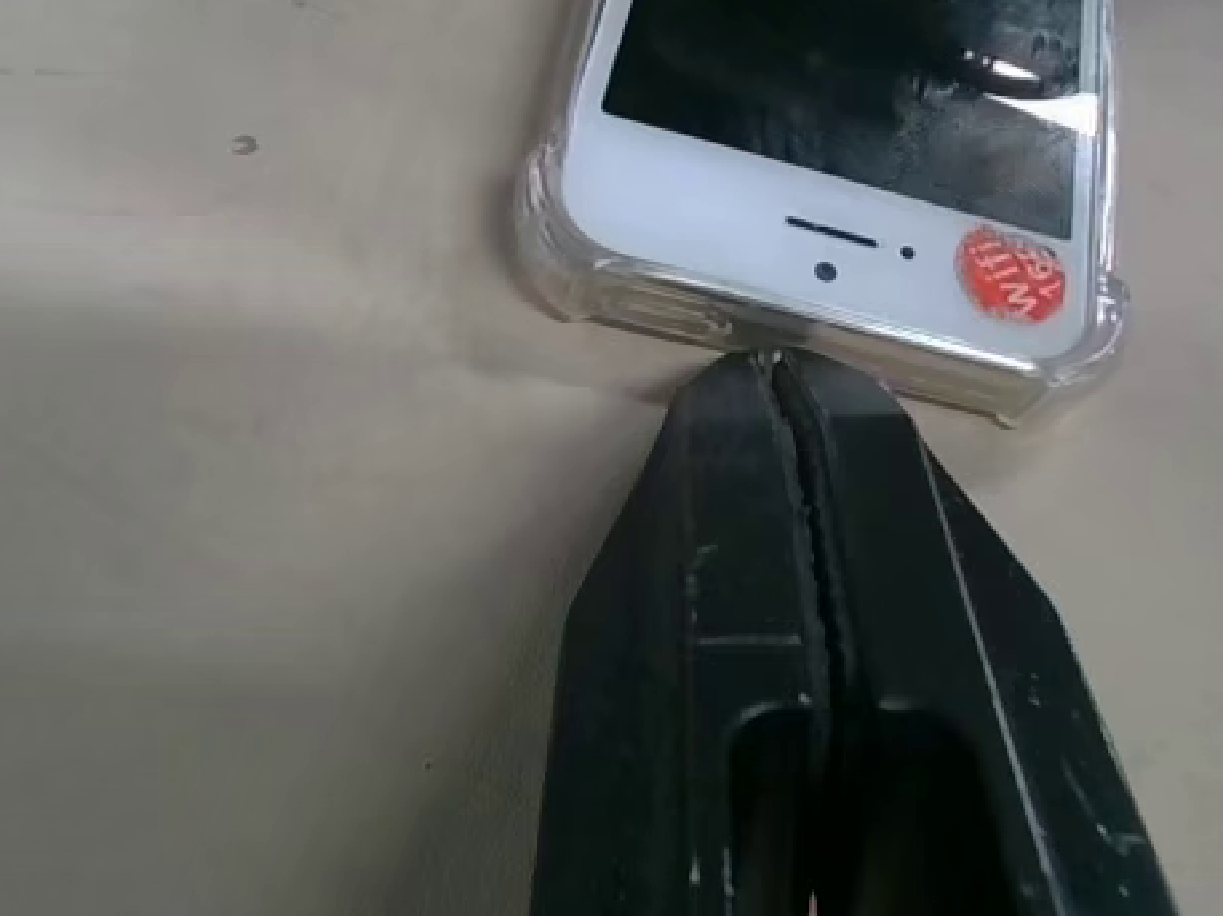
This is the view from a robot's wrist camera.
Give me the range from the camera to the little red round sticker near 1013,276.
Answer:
About 10.4 centimeters.
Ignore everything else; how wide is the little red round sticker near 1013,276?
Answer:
About 1.2 centimeters across.
